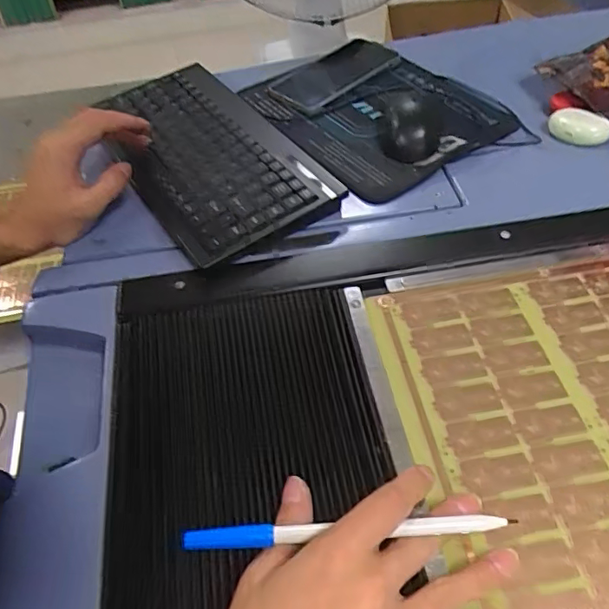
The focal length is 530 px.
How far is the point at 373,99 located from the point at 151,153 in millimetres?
261

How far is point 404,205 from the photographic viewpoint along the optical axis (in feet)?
1.596

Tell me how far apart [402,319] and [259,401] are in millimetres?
125

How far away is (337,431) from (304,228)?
0.620 ft

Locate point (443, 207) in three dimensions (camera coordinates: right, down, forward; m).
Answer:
(0.127, -0.088, 0.484)

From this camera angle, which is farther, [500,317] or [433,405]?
[500,317]

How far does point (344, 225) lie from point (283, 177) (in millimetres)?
70

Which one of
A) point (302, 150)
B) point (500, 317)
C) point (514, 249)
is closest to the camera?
point (500, 317)

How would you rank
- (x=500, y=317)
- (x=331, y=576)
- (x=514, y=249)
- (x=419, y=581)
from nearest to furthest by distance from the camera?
(x=331, y=576) < (x=419, y=581) < (x=500, y=317) < (x=514, y=249)

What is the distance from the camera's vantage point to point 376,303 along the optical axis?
420mm

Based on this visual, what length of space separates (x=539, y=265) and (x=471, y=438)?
0.170 m

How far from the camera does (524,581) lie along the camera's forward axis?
29.0cm

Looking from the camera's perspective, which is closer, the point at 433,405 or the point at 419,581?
the point at 419,581

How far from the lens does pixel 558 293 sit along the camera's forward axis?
414 mm

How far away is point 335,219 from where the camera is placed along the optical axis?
476 mm

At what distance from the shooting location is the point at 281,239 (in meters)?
0.454

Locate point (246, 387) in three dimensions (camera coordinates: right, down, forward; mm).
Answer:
(-42, 60, 384)

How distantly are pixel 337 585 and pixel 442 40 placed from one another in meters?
0.665

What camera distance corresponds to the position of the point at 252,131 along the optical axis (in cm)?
51.4

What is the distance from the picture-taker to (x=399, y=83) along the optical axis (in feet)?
2.017

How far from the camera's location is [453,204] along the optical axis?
19.12 inches

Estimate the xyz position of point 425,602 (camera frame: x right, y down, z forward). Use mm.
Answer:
(59, 145, 259)

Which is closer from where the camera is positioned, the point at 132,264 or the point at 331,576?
the point at 331,576
